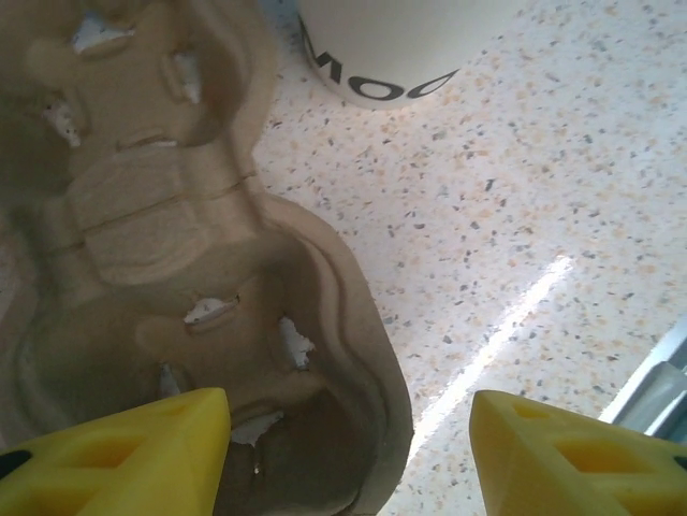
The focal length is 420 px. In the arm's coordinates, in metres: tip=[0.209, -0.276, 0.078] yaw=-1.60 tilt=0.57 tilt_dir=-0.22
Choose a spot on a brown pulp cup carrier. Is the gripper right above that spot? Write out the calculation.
Brown pulp cup carrier: pixel (146, 223)
Spot straight below the gripper: (336, 380)
Offset right in the picture ~ -0.053 m
Offset up in the picture ~ 0.045 m
Picture right, in the arm's axes = (cos(yaw), sin(yaw)) = (cos(-1.60), sin(-1.60)) = (-0.029, -1.000)
Picture up, in the arm's axes = (-sin(yaw), cos(yaw)) = (1.000, -0.029)
Move = offset right * picture right + offset up * picture up = -0.053 * (-0.029, -1.000) + 0.045 * (1.000, -0.029) = (0.047, 0.052) m
Target = tip + move = (0.209, -0.276) + (0.047, 0.052) = (0.256, -0.224) m
Distance to move = sqrt(0.047**2 + 0.052**2) = 0.070 m
Lined up (within 0.02 m)? 0.070 >= 0.02, so no
